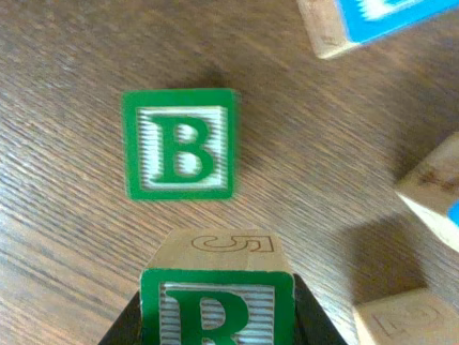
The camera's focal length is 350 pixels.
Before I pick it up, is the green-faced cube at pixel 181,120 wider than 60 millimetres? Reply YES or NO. NO
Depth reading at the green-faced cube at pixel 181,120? 93 millimetres
